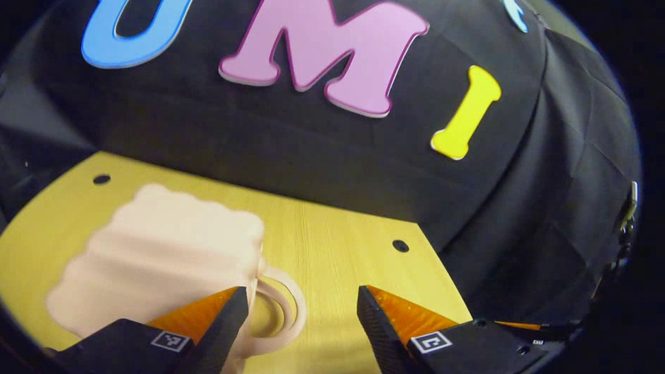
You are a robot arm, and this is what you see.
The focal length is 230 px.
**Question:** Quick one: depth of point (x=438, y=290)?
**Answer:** 46.9cm

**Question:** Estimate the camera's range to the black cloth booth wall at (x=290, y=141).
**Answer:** 50.8cm

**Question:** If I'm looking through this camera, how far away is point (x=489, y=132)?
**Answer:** 54.6cm

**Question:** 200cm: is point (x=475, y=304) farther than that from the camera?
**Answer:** no

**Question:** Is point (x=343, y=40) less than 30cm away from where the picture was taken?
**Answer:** no

